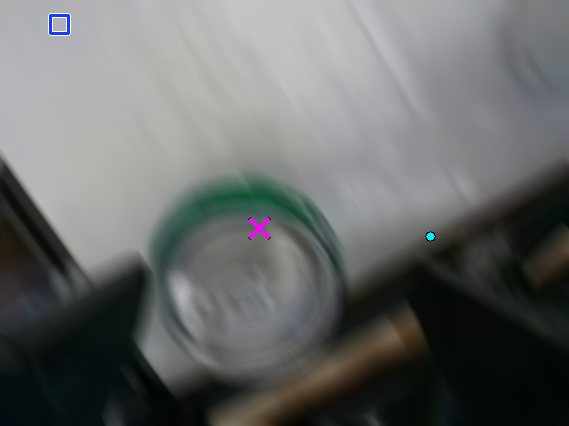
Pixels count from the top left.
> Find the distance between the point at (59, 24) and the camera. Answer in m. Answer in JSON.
{"result_m": 0.21}
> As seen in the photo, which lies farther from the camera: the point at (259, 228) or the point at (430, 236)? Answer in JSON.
{"result": "point at (430, 236)"}
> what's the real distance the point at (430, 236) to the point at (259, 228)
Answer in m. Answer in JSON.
{"result_m": 0.16}
